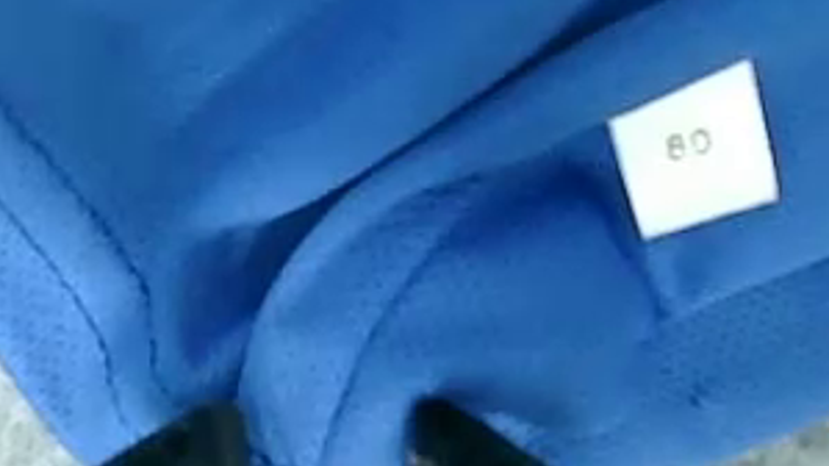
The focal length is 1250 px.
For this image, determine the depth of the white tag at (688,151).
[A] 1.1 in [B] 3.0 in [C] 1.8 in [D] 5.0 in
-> D
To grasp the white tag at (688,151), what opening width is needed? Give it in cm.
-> 1.5 cm
